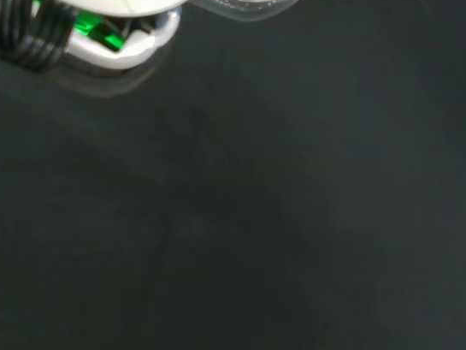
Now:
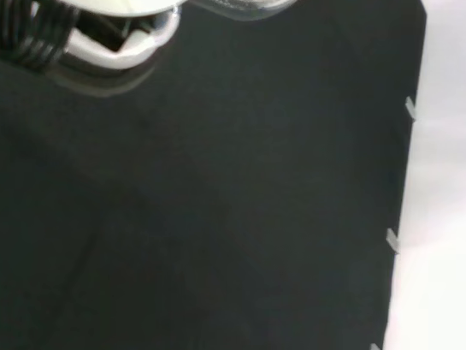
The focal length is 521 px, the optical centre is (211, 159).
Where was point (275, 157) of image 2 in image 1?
[344, 128]
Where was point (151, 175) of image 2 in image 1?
[213, 167]
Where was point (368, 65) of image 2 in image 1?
[436, 14]
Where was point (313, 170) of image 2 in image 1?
[389, 135]
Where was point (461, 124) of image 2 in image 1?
out of view
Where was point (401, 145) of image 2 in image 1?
out of view
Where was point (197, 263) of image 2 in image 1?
[275, 249]
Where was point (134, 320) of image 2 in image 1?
[218, 313]
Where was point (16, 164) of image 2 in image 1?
[76, 176]
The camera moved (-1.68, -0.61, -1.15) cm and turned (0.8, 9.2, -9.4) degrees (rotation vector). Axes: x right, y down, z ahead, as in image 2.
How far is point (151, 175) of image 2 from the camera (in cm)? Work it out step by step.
In image 1: (213, 167)
Lens distortion: small
Without the rotation = (213, 167) rotated by (-0.8, -9.2, 9.4) degrees = (127, 168)
Shift in x = 127 - 151 = -24 px
Pixels from centre = 127 - 211 = -84 px
Depth = (focal length × move right - pixels from centre × move ahead) / shift = (521 × (-1.68) - (-84) × (-1.15)) / (-24) = (-875.28 - 96.6) / (-24) = -971.88 / (-24) = 40.5 cm
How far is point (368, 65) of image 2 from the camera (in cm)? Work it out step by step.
In image 1: (436, 14)
Lens distortion: small
Without the rotation = (436, 14) rotated by (-0.8, -9.2, 9.4) degrees = (361, 59)
Shift in x = 361 - 368 = -7 px, too small to triangulate
Depth by eye ≈ 76.3 cm
